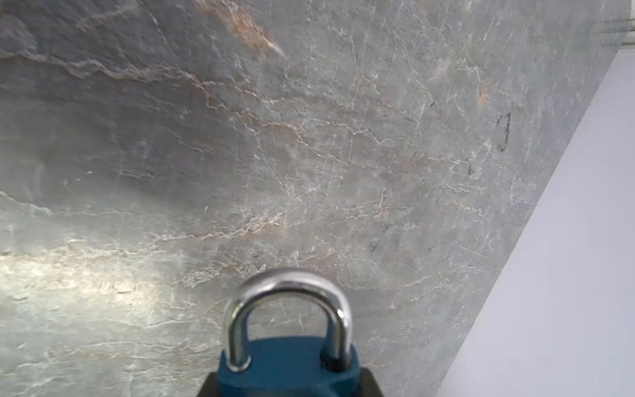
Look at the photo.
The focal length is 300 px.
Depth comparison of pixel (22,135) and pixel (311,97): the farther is pixel (311,97).
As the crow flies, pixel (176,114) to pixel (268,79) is 49 millimeters.
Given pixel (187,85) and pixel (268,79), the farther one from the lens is pixel (268,79).
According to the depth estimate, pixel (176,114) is 128 millimeters from the camera.
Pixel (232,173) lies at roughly 153 millimeters from the camera.
